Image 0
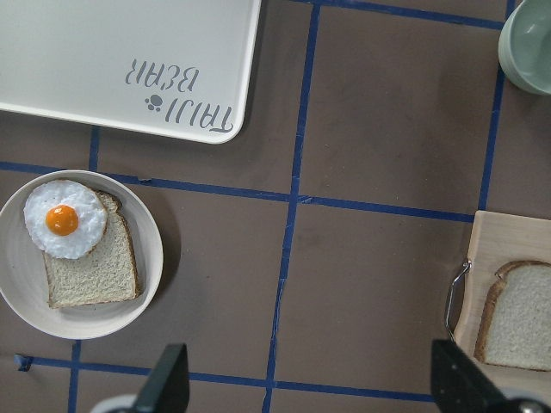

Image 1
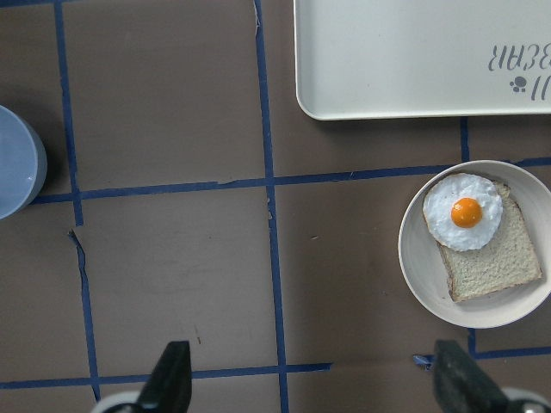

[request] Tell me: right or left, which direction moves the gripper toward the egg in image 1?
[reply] right
